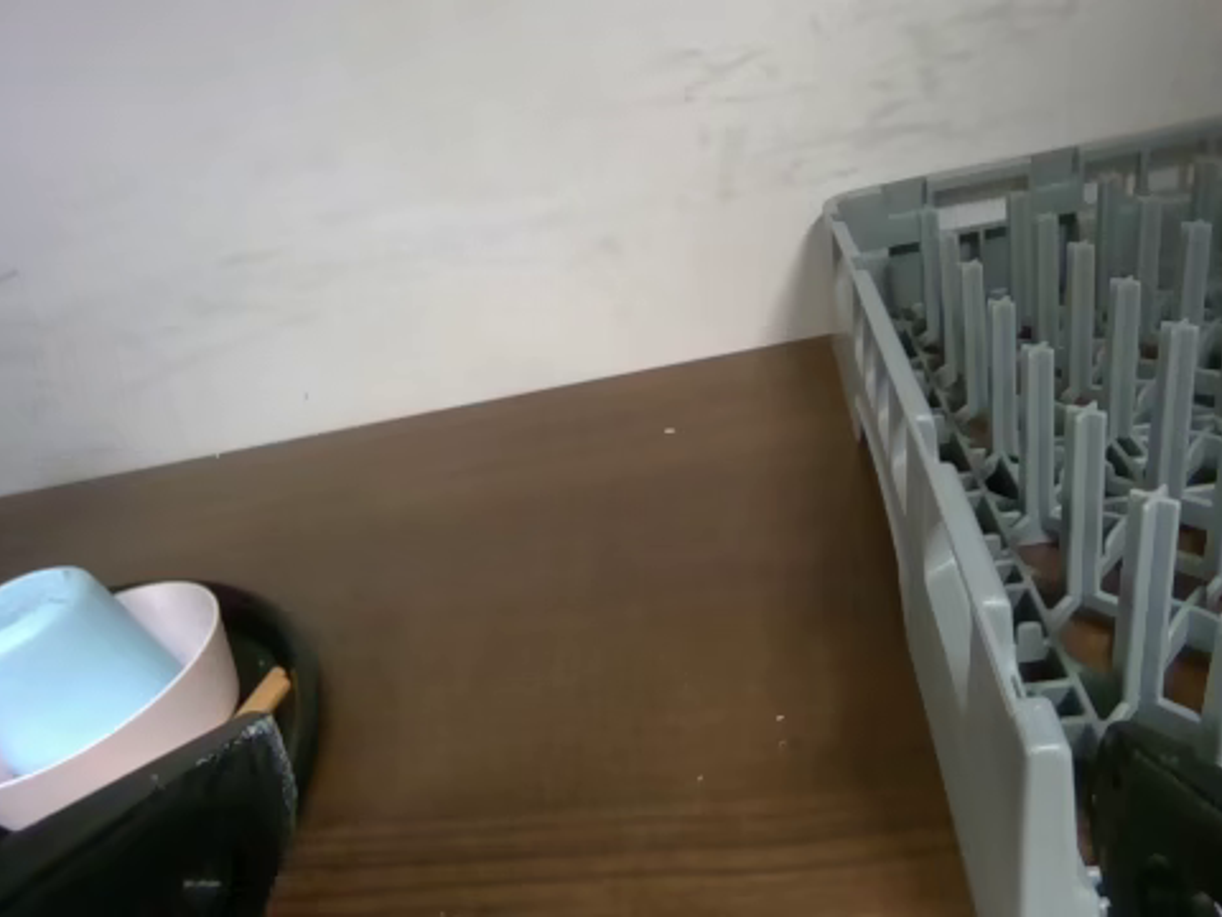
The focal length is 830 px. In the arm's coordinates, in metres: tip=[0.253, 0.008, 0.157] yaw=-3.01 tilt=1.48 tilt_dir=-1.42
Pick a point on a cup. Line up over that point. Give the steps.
Cup: pixel (49, 658)
Where the gripper would land: below the picture
Offset right in the picture ≈ -0.276 m
Offset up in the picture ≈ 0.174 m
Picture right, in the arm's axes = (cos(yaw), sin(yaw)) = (cos(-3.01), sin(-3.01)) = (-0.991, -0.131)
Picture up, in the arm's axes = (-sin(yaw), cos(yaw)) = (0.131, -0.991)
Move = offset right * picture right + offset up * picture up = -0.276 * (-0.991, -0.131) + 0.174 * (0.131, -0.991) = (0.296, -0.136) m
Goal = tip + move = (0.253, 0.008) + (0.296, -0.136) = (0.549, -0.128) m
Distance to move = sqrt(0.296^2 + (-0.136)^2) = 0.326 m
Lined up already (within 0.02 m)? 0.326 >= 0.02, so no
